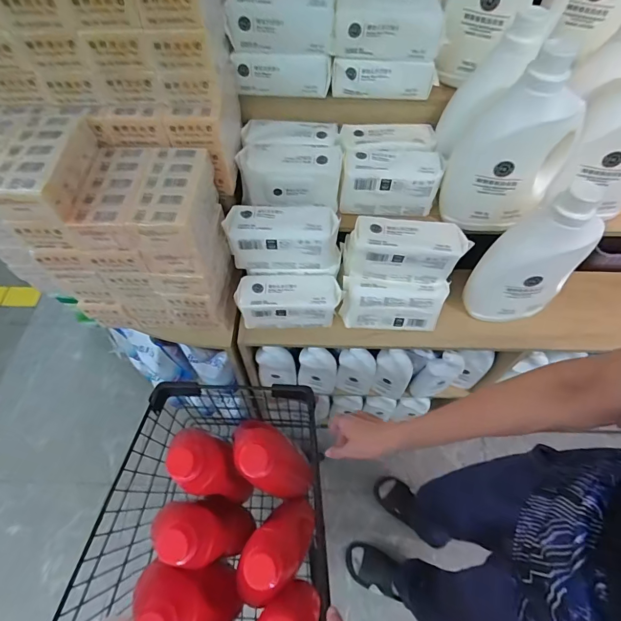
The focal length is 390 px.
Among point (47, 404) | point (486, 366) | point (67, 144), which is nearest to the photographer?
point (67, 144)

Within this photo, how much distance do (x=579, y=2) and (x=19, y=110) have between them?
98.6 cm

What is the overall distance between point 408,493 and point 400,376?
1.808 ft

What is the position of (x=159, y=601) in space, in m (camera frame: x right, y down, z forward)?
(-0.227, 0.437, 0.585)

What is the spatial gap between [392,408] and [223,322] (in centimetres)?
63.8

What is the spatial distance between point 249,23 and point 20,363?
1.536 m

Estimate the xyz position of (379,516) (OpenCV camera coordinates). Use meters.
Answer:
(0.223, 0.663, 1.256)

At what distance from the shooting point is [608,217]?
0.787 metres

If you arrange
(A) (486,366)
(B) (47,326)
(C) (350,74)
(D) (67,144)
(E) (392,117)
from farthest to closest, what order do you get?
(B) (47,326) > (A) (486,366) > (E) (392,117) > (C) (350,74) > (D) (67,144)

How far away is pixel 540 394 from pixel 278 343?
48.8 cm

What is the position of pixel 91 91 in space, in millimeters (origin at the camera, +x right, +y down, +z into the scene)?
(-336, -337, 597)

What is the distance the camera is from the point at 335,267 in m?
0.757

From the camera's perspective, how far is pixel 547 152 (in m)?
0.635

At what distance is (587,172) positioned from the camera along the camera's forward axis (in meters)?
0.703

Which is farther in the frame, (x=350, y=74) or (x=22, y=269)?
(x=22, y=269)

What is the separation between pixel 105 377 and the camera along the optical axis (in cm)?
156.5

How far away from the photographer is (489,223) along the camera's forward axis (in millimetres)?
760

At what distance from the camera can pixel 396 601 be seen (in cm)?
113.6

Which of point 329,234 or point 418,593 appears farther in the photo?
point 418,593

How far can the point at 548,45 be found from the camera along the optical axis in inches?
21.61

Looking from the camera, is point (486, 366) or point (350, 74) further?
point (486, 366)

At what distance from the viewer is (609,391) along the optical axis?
36.5 cm

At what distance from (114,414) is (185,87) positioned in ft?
4.224
